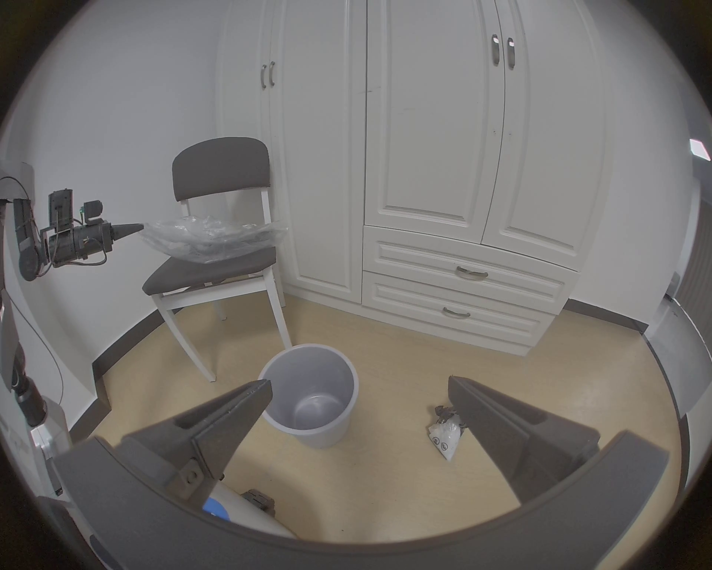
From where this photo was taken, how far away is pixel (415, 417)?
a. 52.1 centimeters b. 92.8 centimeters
a
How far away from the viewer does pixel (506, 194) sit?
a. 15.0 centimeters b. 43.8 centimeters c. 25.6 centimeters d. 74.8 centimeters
b
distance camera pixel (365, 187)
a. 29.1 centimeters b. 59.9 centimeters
b
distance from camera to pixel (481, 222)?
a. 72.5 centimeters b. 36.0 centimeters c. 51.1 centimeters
c
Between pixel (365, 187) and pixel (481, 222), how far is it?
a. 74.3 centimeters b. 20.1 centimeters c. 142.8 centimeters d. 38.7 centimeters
d
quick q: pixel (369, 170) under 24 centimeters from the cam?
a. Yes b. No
b
